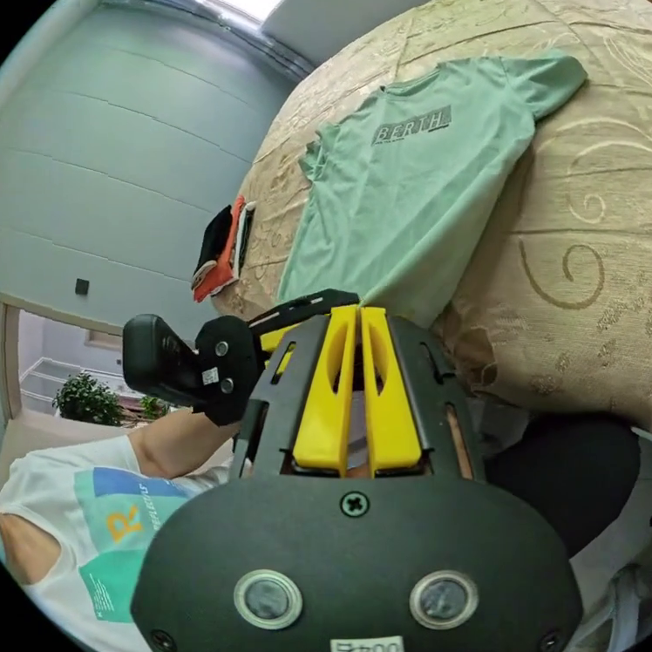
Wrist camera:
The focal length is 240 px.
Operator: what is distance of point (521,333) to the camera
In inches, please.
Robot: Maybe 8.2 inches.
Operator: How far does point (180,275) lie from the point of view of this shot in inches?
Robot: Looks like 64.5 inches.
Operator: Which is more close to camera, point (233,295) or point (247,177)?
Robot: Should be point (233,295).
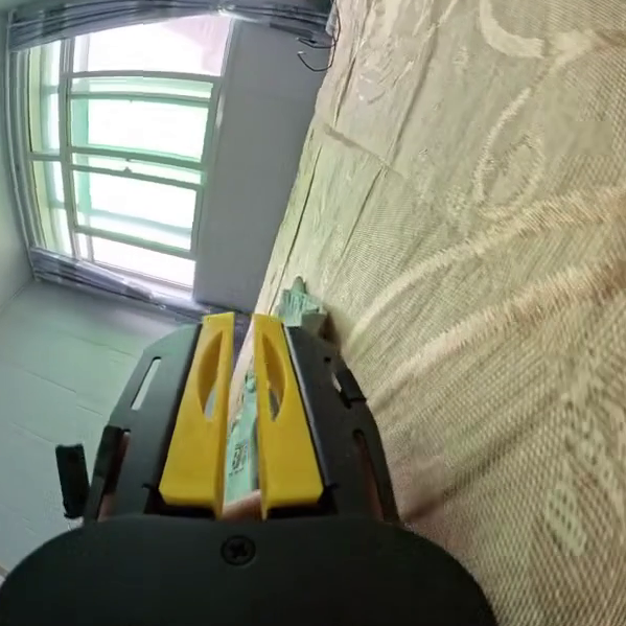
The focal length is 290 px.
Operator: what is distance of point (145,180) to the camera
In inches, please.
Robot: Maybe 78.7 inches.
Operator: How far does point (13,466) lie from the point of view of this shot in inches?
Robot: Looks like 45.5 inches.
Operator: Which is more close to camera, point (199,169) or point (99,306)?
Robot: Should be point (199,169).
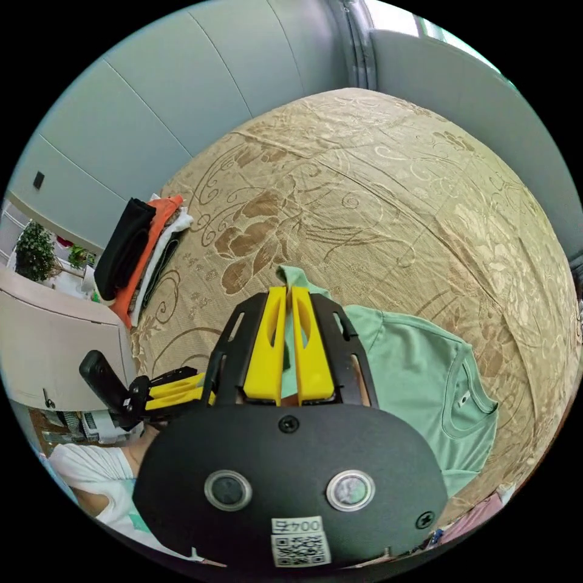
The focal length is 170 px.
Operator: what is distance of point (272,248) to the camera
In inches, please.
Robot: Maybe 12.6 inches.
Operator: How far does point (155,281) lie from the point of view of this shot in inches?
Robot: Looks like 15.5 inches.
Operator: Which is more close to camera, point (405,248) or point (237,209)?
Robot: Should be point (405,248).
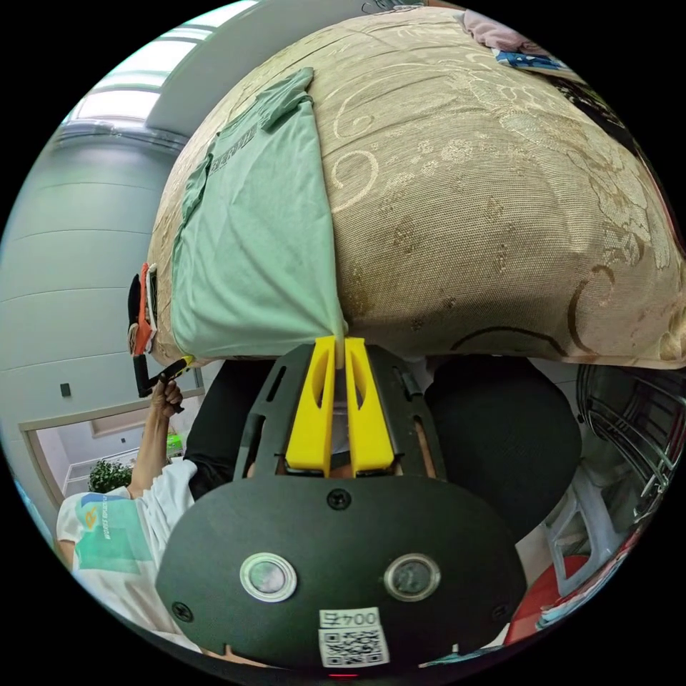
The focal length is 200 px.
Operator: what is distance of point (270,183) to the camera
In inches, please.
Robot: Maybe 7.9 inches.
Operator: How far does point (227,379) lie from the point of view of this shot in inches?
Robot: Looks like 16.8 inches.
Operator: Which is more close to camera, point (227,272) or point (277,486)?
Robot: Should be point (277,486).
